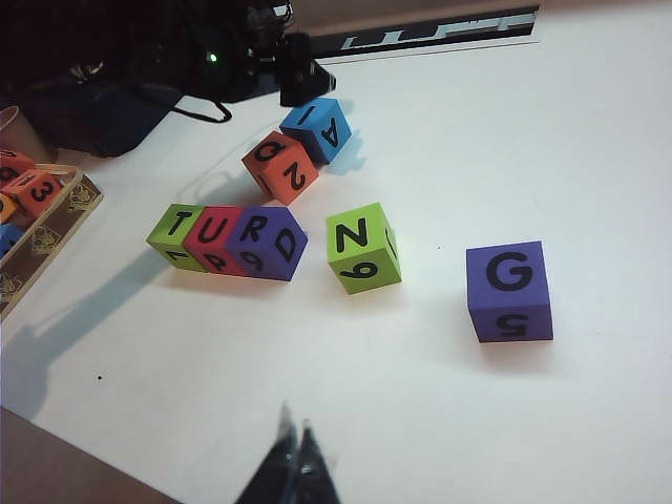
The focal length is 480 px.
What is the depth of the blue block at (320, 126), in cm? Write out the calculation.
True span ~ 5.8 cm
Edge pixels: (302, 144), (340, 107)
Span in pixels = sqrt((340 - 302)**2 + (144 - 107)**2) = 53 px
Depth = focal length * true span / span in pixels = 480 * 5.8 / 53 = 52.5 cm
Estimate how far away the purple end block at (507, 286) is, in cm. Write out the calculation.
True span ~ 6.7 cm
Edge pixels: (504, 246), (512, 340)
Span in pixels = sqrt((512 - 504)**2 + (340 - 246)**2) = 94 px
Depth = focal length * true span / span in pixels = 480 * 6.7 / 94 = 34.2 cm
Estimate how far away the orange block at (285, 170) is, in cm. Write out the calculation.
True span ~ 6.8 cm
Edge pixels: (261, 143), (303, 190)
Span in pixels = sqrt((303 - 261)**2 + (190 - 143)**2) = 63 px
Depth = focal length * true span / span in pixels = 480 * 6.8 / 63 = 51.8 cm
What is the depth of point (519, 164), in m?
0.442
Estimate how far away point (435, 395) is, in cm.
34.2
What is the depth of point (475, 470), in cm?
30.5
